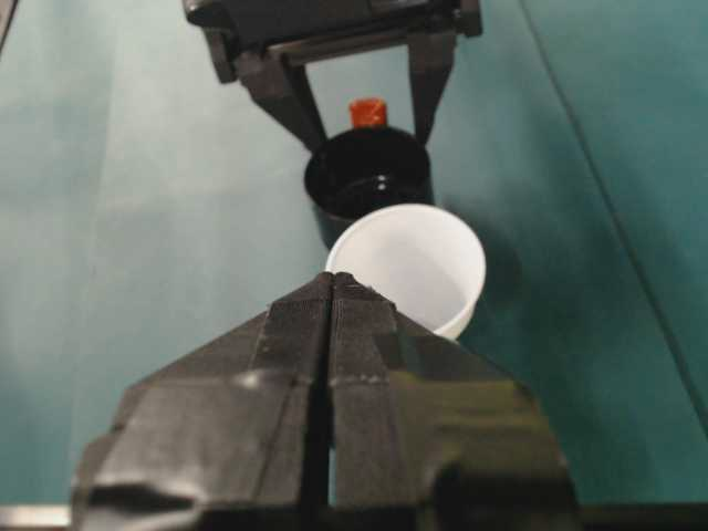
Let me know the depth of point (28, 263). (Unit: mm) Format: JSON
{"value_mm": 477}

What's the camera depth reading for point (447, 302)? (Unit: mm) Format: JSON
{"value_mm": 385}

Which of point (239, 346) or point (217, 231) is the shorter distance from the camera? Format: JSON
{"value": "point (239, 346)"}

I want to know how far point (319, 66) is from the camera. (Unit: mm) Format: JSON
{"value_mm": 548}

